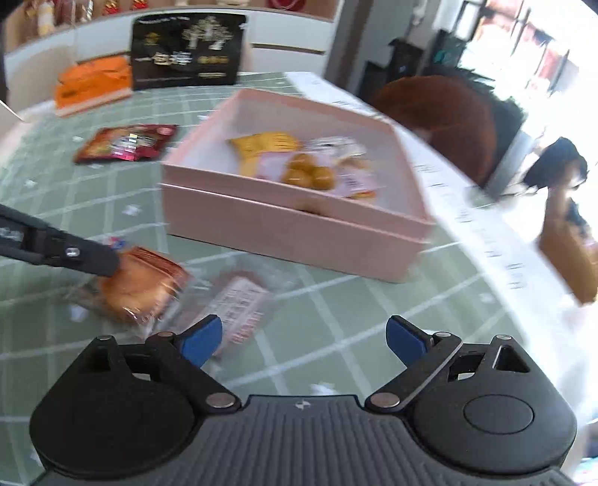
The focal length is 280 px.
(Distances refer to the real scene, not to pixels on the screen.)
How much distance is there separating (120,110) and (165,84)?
137mm

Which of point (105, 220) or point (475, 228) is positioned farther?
point (475, 228)

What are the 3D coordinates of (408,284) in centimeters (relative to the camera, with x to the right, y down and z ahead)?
(9.3, 2.8, 23.0)

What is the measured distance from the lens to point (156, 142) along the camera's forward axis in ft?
0.919

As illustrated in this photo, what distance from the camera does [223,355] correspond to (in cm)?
16.0

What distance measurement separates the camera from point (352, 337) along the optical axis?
18.7 centimetres

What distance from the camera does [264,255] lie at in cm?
21.9

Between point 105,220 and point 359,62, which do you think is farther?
point 359,62

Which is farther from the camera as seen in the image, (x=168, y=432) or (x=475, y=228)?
(x=475, y=228)

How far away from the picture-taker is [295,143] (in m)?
0.304

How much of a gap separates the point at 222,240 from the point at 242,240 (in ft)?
0.056

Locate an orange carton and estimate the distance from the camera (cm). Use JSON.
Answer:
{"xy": [93, 80], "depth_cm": 31.7}

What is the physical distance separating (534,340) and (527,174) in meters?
1.857

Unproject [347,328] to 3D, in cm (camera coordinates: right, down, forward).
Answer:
(3.2, 5.4, 19.1)

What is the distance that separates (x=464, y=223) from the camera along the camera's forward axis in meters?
0.321

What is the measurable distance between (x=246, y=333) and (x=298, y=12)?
1468mm

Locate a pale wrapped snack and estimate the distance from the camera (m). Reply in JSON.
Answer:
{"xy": [336, 144], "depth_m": 0.299}

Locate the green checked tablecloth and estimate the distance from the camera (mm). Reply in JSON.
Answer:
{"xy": [336, 318], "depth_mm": 195}

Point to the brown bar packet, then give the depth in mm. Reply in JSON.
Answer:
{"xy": [239, 299], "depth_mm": 188}

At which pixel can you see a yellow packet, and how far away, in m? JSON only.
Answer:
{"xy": [265, 144], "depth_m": 0.285}

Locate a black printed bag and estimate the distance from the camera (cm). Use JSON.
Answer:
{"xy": [187, 51], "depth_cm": 41.1}

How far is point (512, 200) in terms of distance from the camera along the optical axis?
239.7 cm

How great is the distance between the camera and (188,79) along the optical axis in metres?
0.450
